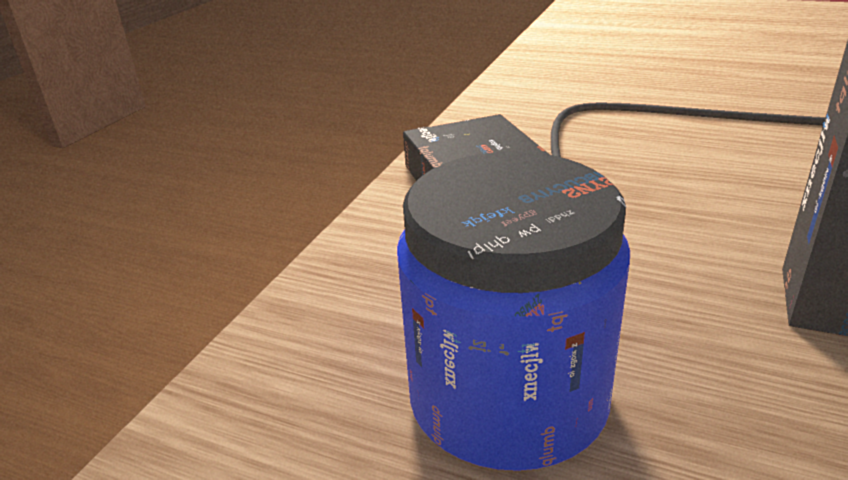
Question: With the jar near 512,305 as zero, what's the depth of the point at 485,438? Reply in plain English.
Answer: The point at 485,438 is more remote from the camera than the jar near 512,305 by 3.1 cm.

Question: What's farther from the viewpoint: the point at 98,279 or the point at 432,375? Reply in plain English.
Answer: Looking at the point at 98,279 and the point at 432,375, the one further back is the point at 98,279.

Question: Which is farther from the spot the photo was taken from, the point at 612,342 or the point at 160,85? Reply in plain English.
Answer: As for the point at 612,342 and the point at 160,85, the farther away is the point at 160,85.

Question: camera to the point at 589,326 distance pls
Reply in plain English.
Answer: Along the camera's viewing axis, the point at 589,326 is 21.8 cm out.

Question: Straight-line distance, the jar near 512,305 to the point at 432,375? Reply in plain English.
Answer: Between the jar near 512,305 and the point at 432,375, the distance is 4.8 cm.

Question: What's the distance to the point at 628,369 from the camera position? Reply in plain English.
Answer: From the lens, the point at 628,369 is about 29.6 cm away.

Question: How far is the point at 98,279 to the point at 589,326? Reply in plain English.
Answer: The straight-line distance between the point at 98,279 and the point at 589,326 is 188.9 cm.

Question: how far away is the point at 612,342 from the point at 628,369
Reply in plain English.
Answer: A string stretched from the point at 628,369 to the point at 612,342 would measure 6.9 cm.

